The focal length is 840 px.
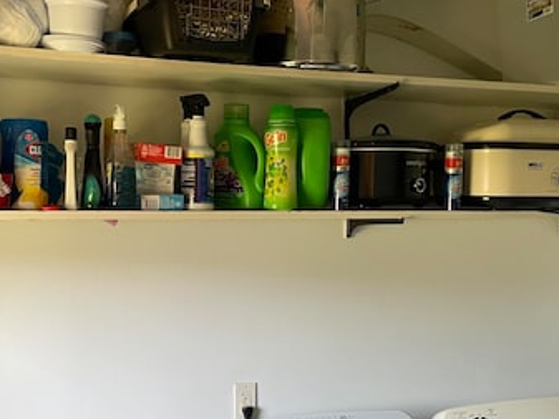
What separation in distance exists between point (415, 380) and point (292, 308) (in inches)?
16.7

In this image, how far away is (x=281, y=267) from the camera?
2.19 meters

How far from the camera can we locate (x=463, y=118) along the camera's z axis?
2410 millimetres

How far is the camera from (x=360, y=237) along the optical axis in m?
2.27

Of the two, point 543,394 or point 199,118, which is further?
point 543,394

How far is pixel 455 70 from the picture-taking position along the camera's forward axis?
238 centimetres

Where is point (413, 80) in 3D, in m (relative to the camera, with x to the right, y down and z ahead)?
(0.32, -0.31, 2.01)

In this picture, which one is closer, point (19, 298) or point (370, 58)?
point (19, 298)

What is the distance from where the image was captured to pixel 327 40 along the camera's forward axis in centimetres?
189

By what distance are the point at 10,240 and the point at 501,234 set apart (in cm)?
136

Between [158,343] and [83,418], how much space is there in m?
0.25

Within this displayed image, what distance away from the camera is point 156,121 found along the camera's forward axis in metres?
2.06

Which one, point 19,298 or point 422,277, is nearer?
point 19,298

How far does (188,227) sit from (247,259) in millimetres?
179

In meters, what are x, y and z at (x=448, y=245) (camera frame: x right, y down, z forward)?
(0.48, 0.10, 2.37)

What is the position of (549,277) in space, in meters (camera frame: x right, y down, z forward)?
(0.81, 0.20, 2.50)

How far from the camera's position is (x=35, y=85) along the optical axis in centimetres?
196

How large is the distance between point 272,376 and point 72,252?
61 centimetres

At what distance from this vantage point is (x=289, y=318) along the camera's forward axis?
2.19m

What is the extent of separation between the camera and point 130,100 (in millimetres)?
2034

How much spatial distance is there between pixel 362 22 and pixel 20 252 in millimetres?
954
